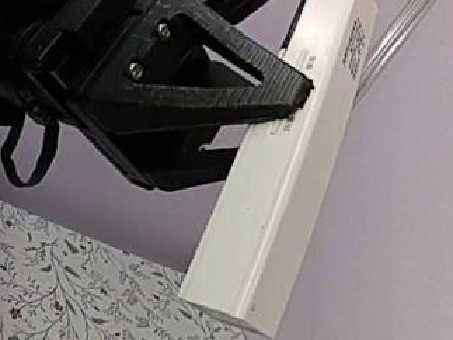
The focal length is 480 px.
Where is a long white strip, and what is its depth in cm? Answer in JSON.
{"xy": [250, 255], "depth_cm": 13.7}
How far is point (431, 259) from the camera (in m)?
0.65
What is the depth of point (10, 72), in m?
0.24
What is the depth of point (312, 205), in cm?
15.2
